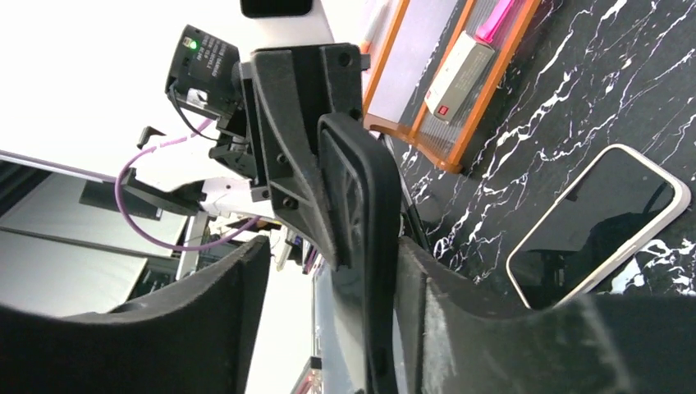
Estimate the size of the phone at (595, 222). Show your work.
Real size: about 15.2 cm
Edge pixels: (517, 290), (659, 167)
Size in the image = sqrt((659 - 517)^2 + (290 - 167)^2) = 188 px
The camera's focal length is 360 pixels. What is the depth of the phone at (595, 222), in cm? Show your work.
Distance = focal length * real size / size in the image = 360 * 15.2 / 188 = 29.1 cm
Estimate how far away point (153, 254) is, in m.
3.027
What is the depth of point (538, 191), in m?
0.357
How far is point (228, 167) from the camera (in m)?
0.373
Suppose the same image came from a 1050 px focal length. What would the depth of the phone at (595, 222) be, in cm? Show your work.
Distance = focal length * real size / size in the image = 1050 * 15.2 / 188 = 84.9 cm
